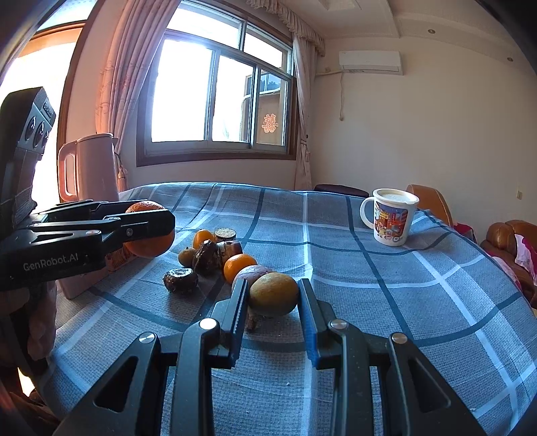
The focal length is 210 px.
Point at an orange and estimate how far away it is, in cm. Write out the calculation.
Location: (235, 262)
Edge pixels: (224, 275), (250, 255)
Size in the image = √((250 − 224)² + (275 − 255)²) = 33 px
Real size ≈ 3.7 cm
Depth = focal length × real size ÷ size in the image = 210 × 3.7 ÷ 33 = 23.5 cm
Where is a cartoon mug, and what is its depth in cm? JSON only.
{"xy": [394, 206], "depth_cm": 32.0}
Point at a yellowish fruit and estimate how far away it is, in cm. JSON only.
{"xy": [275, 292], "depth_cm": 10.4}
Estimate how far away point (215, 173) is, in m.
1.562
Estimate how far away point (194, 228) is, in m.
0.368
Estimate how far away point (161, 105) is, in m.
1.088
